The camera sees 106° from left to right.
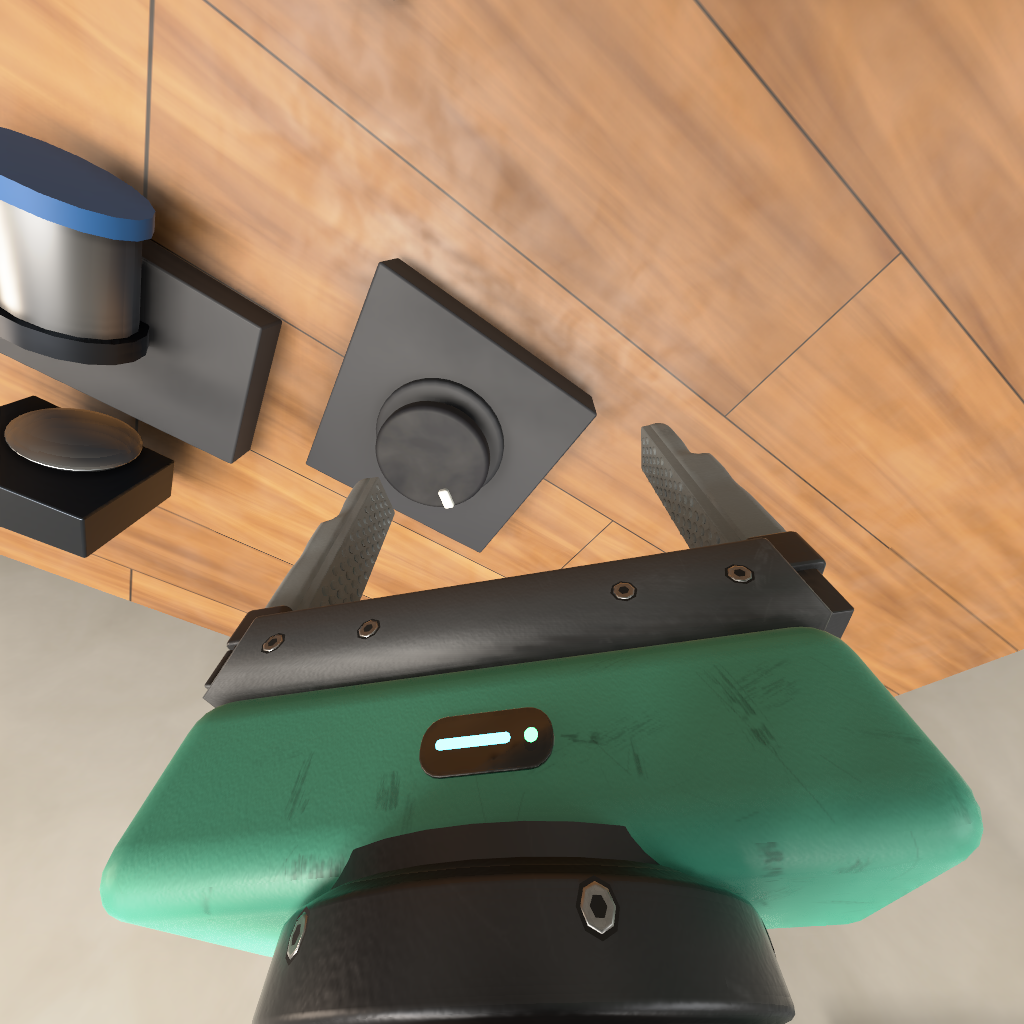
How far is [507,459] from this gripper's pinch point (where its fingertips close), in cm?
15.9

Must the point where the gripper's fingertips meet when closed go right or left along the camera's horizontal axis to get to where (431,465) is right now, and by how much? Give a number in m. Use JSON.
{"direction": "left", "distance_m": 0.060}

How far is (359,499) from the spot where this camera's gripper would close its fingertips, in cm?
6.2

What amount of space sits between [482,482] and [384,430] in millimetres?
80

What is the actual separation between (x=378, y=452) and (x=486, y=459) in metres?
0.080

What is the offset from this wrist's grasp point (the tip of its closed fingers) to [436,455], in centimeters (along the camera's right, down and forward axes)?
(-5.5, -2.5, 11.8)

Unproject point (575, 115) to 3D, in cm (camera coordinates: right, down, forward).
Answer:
(3.7, -23.4, 22.5)

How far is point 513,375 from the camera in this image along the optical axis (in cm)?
27.8

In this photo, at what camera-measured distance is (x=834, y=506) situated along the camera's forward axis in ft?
1.230

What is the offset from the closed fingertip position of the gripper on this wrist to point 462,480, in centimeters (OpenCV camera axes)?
(-3.7, -0.7, 13.0)

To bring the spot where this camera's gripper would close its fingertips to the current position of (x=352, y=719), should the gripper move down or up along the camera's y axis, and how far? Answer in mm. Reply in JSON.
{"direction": "down", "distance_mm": 50}

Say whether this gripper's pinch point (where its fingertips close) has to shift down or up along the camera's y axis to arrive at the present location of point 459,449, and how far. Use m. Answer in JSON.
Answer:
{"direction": "up", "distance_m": 0.028}

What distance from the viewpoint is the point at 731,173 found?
23.6cm

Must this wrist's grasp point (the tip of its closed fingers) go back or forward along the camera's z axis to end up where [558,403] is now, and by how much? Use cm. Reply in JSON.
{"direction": "forward", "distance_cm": 12.5}

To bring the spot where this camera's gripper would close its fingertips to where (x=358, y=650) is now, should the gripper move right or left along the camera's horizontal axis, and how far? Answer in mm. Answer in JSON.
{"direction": "left", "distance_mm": 28}

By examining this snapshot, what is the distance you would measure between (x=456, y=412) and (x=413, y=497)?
8.1cm

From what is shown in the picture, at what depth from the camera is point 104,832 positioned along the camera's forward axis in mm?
1243

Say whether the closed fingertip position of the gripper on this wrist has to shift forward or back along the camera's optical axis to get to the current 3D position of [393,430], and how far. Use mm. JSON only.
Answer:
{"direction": "forward", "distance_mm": 108}

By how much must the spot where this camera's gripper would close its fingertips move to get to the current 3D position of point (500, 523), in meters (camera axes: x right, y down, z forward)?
(-0.010, 0.028, 0.198)

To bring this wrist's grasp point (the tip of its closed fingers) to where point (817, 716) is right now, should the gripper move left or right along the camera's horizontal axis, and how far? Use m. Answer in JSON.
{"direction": "right", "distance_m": 0.039}
